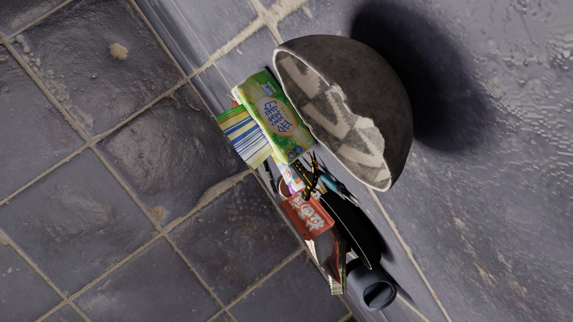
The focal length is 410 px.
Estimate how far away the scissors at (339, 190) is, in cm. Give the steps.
Opposite edges: (319, 173), (359, 205)
Real size across the view ≈ 11.3 cm
Apparent size = √((359 − 319)² + (205 − 173)²) = 51 px
Depth = focal length × real size ÷ apparent size = 410 × 11.3 ÷ 51 = 90.8 cm
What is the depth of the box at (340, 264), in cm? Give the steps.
Opposite edges: (334, 227), (334, 295)
Real size across the view ≈ 19.0 cm
Apparent size = 295 − 227 = 68 px
Depth = focal length × real size ÷ apparent size = 410 × 19.0 ÷ 68 = 114.6 cm
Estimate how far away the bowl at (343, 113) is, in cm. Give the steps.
Opposite edges: (287, 40), (391, 187)
Real size across the view ≈ 18.2 cm
Apparent size = √((391 − 287)² + (187 − 40)²) = 180 px
Depth = focal length × real size ÷ apparent size = 410 × 18.2 ÷ 180 = 41.5 cm
